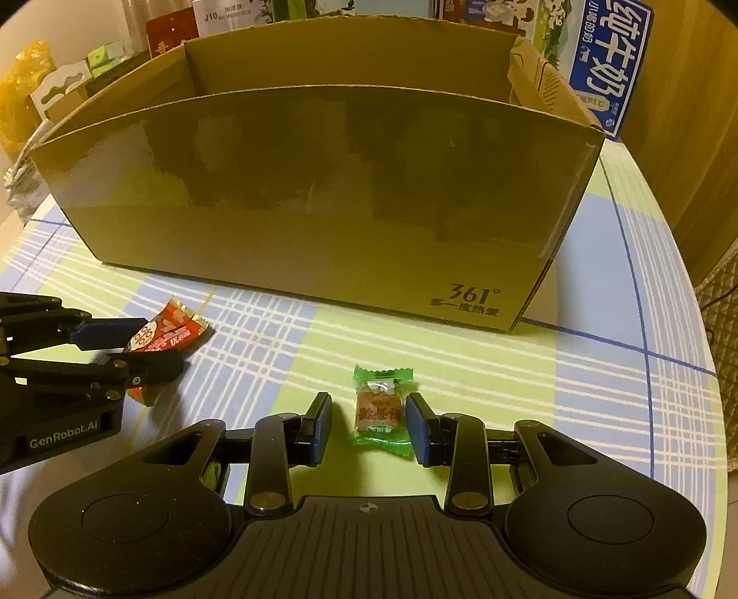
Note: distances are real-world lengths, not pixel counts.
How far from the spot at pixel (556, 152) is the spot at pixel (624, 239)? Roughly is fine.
212mm
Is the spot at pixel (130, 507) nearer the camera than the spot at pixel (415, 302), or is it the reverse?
the spot at pixel (130, 507)
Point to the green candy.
(379, 408)
